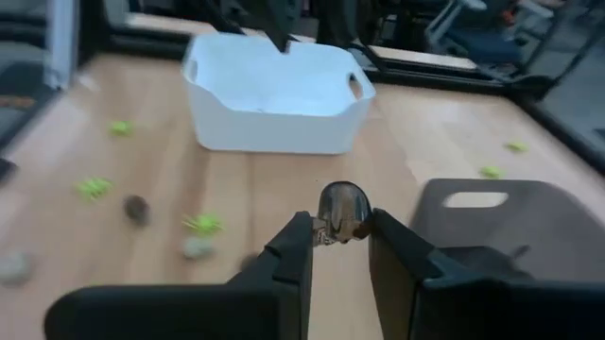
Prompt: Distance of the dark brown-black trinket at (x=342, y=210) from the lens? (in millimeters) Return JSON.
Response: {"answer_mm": 101}

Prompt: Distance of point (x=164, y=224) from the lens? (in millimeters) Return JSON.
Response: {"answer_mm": 260}

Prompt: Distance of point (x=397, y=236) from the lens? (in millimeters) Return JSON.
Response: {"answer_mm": 82}

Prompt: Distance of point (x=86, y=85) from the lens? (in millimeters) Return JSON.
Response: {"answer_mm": 394}

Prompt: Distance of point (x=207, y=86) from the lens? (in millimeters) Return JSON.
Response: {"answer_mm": 390}

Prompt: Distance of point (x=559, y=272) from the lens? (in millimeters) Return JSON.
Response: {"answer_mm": 249}

